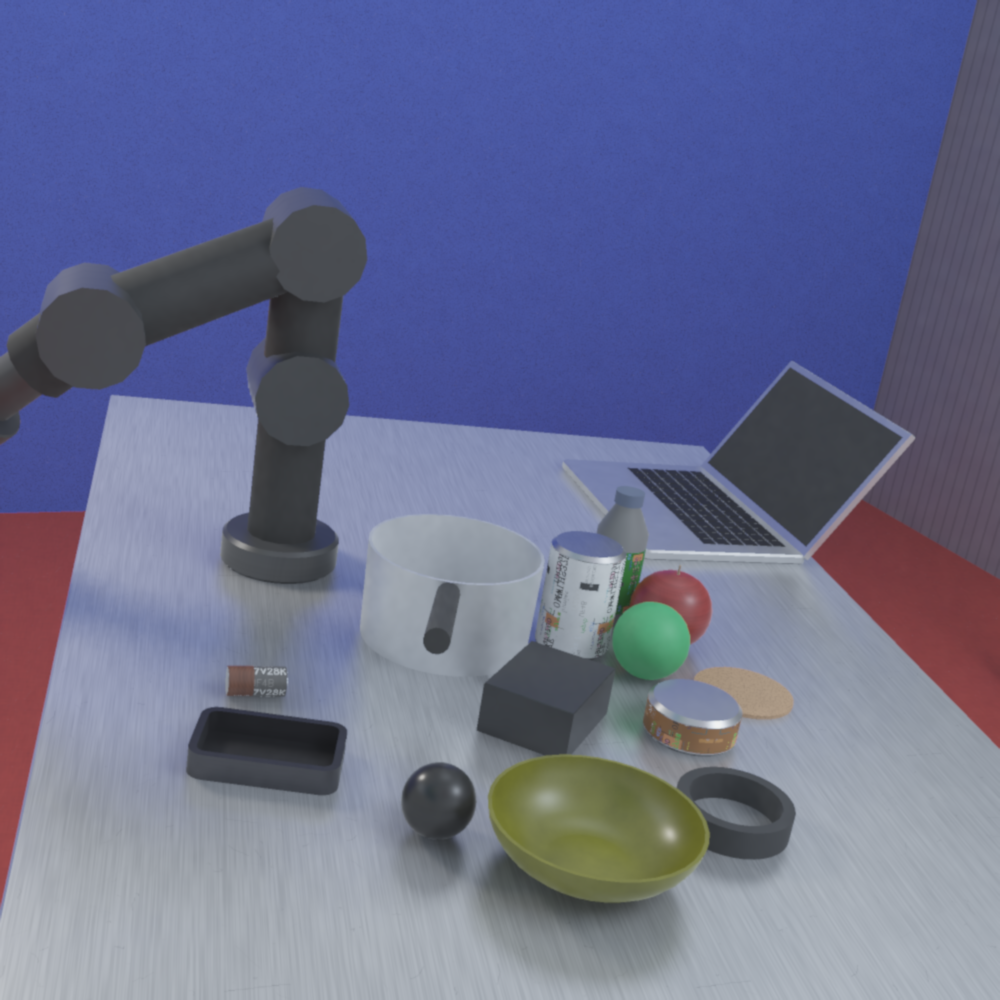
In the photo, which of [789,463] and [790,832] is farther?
[789,463]

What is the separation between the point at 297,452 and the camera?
1.409 metres

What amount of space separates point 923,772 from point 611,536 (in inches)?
14.81

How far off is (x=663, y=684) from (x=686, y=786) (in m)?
0.155

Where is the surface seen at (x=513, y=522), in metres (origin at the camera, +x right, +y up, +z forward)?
(0.016, -0.027, 1.700)

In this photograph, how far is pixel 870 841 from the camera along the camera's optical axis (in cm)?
114.0

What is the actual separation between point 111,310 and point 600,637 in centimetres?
54.9

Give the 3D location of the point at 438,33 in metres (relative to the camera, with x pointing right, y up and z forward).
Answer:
(-0.153, 1.158, 3.480)

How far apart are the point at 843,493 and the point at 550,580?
0.525 m

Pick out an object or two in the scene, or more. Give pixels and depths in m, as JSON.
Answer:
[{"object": "laptop", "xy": [760, 478], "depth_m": 1.865}, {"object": "pot", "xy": [480, 607], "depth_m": 1.278}]

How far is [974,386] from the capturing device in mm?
4178

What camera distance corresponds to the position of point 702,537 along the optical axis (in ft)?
5.623

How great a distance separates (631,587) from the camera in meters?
1.446

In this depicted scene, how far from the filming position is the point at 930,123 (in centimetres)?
423.5

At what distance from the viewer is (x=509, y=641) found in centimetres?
131.4

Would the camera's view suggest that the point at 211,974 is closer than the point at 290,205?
Yes

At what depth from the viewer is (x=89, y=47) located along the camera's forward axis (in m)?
3.148

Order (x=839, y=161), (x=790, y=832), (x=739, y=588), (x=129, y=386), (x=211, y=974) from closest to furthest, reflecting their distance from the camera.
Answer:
(x=211, y=974) → (x=790, y=832) → (x=739, y=588) → (x=129, y=386) → (x=839, y=161)
